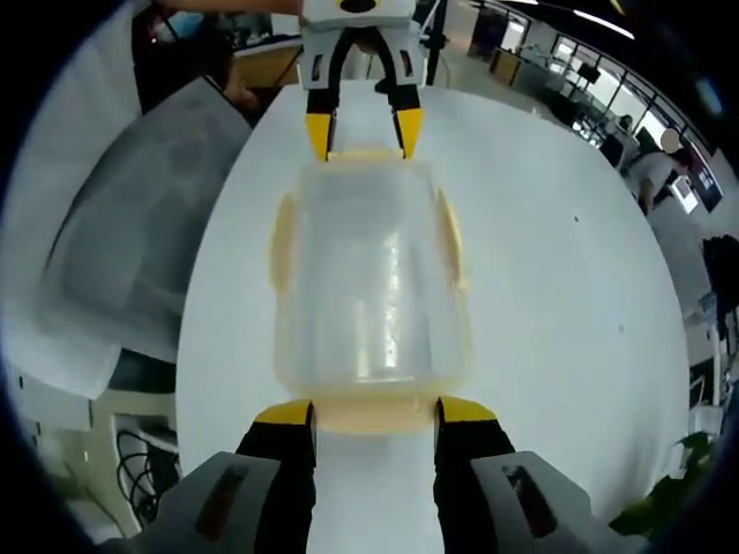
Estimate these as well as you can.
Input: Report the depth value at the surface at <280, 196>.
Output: Somewhere near 28.2 cm.
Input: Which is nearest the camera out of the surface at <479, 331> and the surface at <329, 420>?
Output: The surface at <329, 420> is nearer the lens.
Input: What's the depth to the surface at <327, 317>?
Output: It's about 19.2 cm away.
